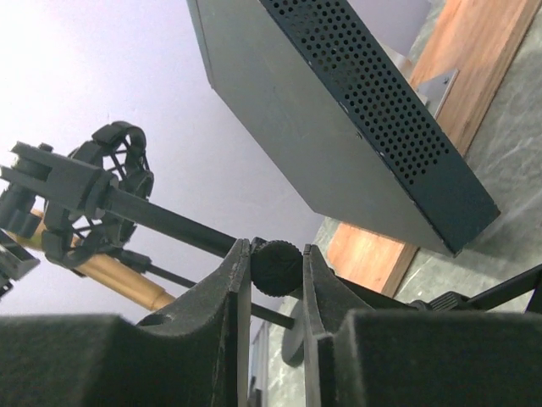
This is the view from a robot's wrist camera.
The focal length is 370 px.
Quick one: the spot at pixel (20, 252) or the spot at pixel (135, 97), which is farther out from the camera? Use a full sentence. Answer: Looking at the spot at pixel (135, 97) and the spot at pixel (20, 252), the one further back is the spot at pixel (135, 97).
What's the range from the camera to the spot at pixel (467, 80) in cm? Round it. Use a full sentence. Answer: From the lens, the spot at pixel (467, 80) is about 35 centimeters away.
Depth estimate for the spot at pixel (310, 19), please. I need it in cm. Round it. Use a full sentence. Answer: The distance from the camera to the spot at pixel (310, 19) is 21 centimeters.
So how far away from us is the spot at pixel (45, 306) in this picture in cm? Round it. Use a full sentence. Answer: The spot at pixel (45, 306) appears at a camera distance of 76 centimeters.
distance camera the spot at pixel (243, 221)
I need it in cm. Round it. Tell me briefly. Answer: The depth of the spot at pixel (243, 221) is 75 centimeters.
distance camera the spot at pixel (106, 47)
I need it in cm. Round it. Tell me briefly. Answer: The depth of the spot at pixel (106, 47) is 68 centimeters.
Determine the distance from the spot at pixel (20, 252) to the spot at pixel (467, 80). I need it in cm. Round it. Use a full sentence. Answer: The real-world distance between the spot at pixel (20, 252) and the spot at pixel (467, 80) is approximately 41 centimeters.
